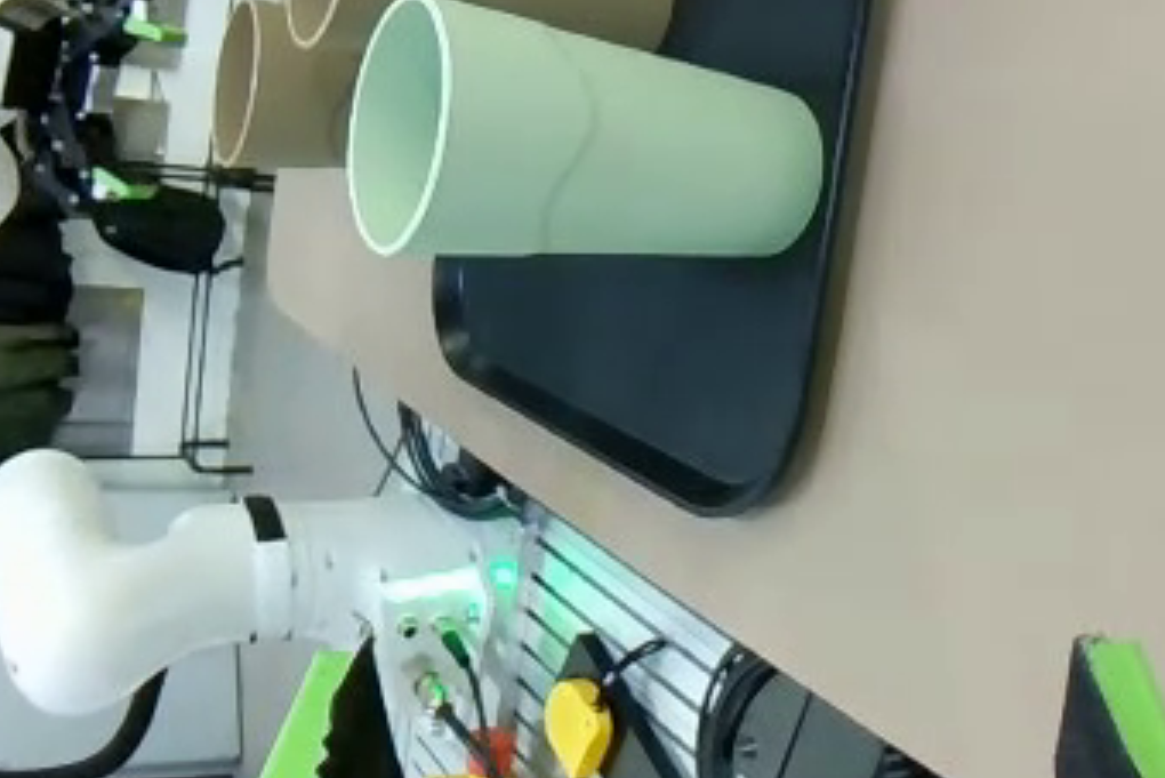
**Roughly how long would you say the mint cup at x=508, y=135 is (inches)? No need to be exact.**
7

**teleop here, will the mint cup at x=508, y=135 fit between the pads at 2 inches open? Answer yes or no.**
no

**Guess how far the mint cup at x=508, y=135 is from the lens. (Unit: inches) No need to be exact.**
15

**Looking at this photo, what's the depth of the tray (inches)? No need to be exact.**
21

